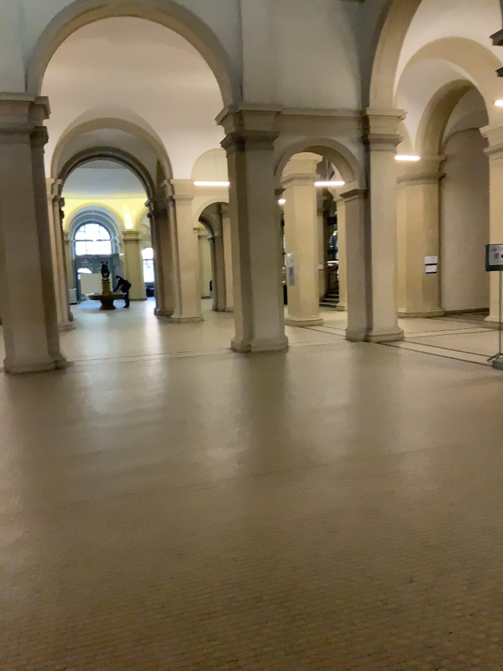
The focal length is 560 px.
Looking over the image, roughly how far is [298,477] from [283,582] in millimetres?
1388

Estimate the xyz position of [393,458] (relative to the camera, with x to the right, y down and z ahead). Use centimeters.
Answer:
(113, 103, 440)

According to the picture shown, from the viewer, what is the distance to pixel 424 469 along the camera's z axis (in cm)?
415

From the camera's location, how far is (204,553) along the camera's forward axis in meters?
3.07

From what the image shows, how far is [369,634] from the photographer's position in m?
2.36

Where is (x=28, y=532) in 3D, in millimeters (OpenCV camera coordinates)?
(-1354, 1246, 3398)

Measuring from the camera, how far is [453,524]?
3291 millimetres

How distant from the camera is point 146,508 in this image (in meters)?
3.66

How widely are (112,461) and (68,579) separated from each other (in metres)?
1.75

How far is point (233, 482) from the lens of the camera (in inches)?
160

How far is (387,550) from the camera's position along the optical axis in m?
3.02

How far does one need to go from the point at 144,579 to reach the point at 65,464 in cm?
199

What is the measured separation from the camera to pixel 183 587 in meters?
2.75

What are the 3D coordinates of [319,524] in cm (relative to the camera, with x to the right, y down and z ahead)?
(42, 119, 337)

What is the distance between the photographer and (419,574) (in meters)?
2.78
